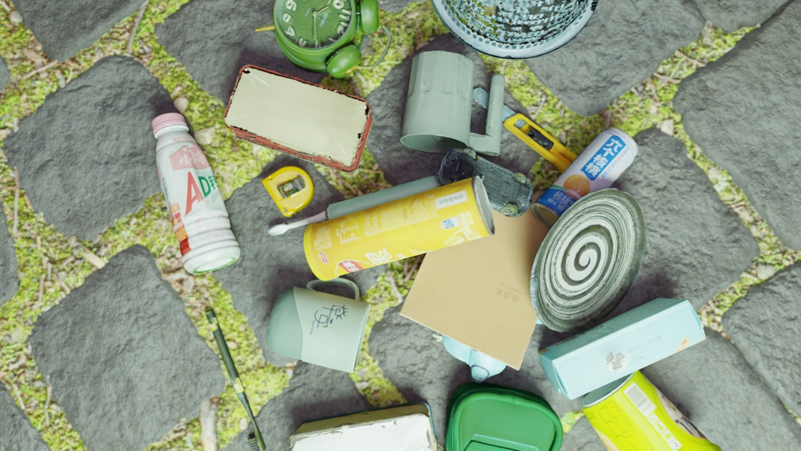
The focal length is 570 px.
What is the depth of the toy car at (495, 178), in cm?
69.3
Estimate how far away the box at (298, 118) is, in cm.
70.2
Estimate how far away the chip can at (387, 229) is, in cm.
66.2
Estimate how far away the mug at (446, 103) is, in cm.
70.1
